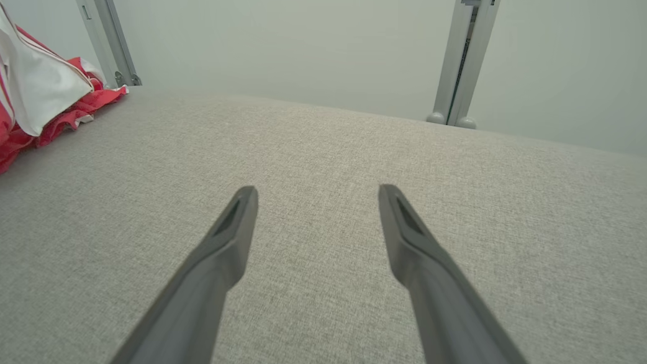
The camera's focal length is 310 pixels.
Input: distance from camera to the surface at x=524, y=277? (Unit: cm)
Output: 19.5
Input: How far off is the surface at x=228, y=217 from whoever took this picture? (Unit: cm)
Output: 9.2
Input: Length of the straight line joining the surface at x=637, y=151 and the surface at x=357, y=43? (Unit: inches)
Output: 23.8
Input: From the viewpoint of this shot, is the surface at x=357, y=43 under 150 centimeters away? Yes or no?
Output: yes
